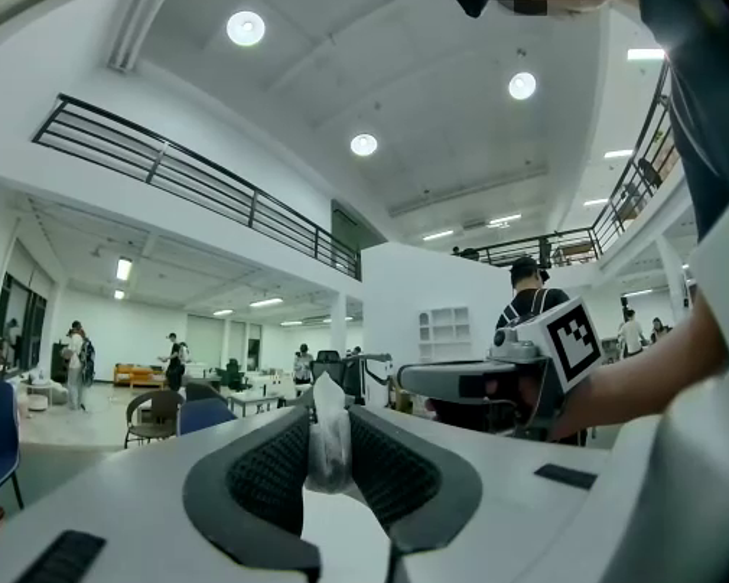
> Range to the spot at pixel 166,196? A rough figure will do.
1.9 m.
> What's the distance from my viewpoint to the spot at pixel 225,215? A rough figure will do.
Around 2.9 m.
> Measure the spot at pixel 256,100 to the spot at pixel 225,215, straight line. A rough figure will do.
Estimated: 2.5 m.
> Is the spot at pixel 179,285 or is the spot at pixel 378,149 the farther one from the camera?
The spot at pixel 378,149 lies farther out.
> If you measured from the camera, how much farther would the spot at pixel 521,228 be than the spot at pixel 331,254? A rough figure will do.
Something like 3.4 m.
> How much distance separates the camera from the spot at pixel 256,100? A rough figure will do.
3.1 m, roughly.
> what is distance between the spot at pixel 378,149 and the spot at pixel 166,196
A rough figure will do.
I'd say 5.6 m.
